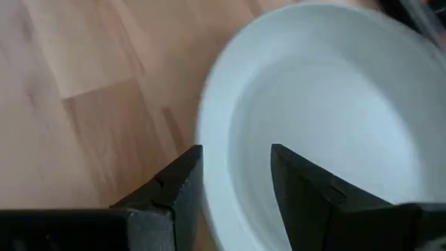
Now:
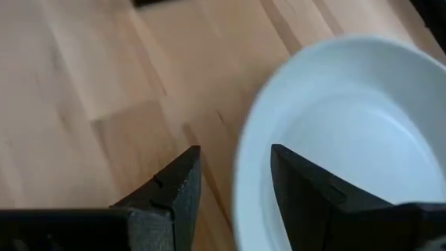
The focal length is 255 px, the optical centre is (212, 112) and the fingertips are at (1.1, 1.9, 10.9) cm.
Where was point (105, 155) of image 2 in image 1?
[77, 139]
